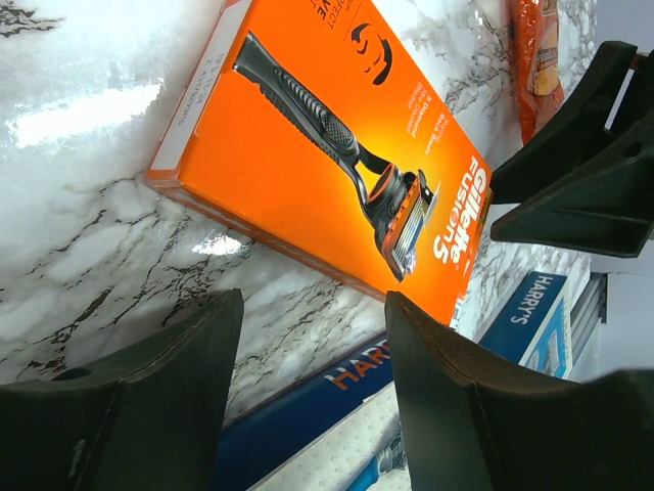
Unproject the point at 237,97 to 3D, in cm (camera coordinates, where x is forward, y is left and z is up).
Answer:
(11.7, 2.7, 4.5)

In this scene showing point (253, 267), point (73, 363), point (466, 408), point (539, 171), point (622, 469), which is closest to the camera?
point (622, 469)

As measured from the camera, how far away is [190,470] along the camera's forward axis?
95mm

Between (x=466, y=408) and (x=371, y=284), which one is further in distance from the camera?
(x=371, y=284)

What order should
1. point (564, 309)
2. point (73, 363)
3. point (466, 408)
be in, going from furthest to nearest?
point (564, 309) → point (73, 363) → point (466, 408)

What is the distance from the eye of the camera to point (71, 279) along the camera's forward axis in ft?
0.37

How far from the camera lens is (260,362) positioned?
0.17m

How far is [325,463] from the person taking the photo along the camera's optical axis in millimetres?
148

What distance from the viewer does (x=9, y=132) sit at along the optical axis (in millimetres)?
100

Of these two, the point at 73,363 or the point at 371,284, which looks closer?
the point at 73,363

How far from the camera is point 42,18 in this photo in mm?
102

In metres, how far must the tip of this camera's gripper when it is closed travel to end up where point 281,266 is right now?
0.03

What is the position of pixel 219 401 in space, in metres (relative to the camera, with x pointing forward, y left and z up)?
(0.119, 0.033, -0.045)

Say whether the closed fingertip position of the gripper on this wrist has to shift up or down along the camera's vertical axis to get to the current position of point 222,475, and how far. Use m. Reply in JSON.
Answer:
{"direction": "down", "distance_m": 0.056}

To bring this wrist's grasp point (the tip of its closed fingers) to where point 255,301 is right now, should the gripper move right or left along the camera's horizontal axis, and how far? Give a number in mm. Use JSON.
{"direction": "left", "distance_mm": 23}

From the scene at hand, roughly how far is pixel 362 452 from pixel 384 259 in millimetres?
81

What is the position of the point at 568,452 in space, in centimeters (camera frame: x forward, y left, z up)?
(4.3, -2.6, -2.2)

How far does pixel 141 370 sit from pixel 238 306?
0.07 m

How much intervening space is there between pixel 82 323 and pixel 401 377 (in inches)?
3.77

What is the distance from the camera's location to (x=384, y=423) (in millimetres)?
173

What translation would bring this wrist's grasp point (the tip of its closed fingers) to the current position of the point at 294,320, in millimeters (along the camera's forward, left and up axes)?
(28, 9, -12)

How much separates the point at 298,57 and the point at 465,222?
14.1 cm

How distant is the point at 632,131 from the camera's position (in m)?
0.20

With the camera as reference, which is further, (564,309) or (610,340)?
(610,340)

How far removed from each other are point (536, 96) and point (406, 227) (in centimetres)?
19.9

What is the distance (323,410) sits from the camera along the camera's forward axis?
0.16m

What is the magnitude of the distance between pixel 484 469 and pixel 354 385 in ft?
0.38
